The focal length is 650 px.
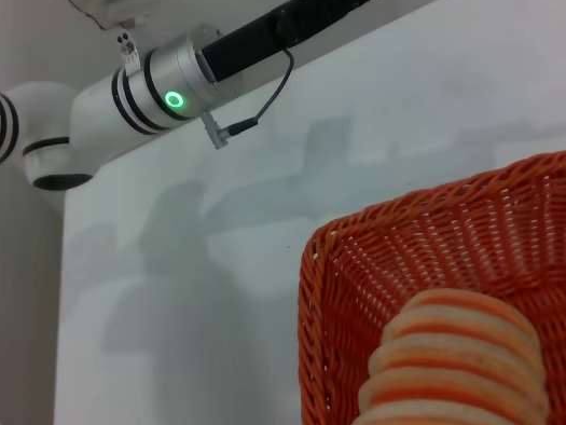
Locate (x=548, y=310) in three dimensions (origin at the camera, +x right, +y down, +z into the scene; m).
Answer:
(0.165, 0.061, 0.410)

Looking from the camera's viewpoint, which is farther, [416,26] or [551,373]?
[416,26]

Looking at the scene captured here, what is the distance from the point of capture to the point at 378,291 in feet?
1.454

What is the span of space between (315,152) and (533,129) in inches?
8.01

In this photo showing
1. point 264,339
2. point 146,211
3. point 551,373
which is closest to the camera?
point 551,373

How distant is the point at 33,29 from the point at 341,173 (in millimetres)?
388

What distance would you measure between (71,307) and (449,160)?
0.389 metres

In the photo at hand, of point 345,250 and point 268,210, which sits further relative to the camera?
point 268,210

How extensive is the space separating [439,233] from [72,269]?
1.397 feet

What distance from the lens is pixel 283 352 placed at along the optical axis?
49.9cm

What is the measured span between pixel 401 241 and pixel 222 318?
0.192 m

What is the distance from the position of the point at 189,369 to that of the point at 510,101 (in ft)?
1.172

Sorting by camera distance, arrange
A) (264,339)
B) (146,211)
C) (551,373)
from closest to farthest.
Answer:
(551,373) < (264,339) < (146,211)

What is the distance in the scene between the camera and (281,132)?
2.293ft

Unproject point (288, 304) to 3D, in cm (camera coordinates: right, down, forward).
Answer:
(0.4, 7.5, 52.9)

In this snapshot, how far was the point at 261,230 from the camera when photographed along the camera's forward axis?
0.606 metres

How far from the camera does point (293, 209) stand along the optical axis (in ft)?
1.982

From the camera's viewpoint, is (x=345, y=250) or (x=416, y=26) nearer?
(x=345, y=250)

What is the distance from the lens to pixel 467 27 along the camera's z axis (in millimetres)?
684

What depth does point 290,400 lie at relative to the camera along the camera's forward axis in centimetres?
46.7

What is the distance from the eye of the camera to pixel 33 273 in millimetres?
865

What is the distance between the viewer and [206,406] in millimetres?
495

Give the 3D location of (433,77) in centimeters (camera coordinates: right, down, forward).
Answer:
(14.9, -13.3, 64.8)
